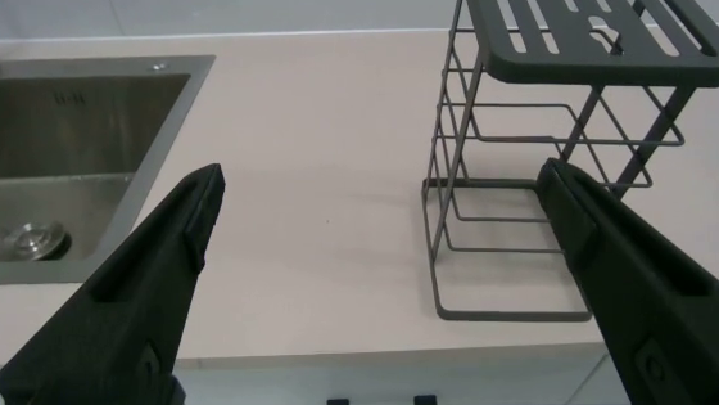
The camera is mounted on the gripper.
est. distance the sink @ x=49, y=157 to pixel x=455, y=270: 655 mm
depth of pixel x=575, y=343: 305 mm
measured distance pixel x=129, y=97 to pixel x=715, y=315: 685 mm
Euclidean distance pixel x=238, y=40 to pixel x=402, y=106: 330 mm
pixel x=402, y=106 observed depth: 538 mm
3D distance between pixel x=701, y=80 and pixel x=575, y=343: 194 mm
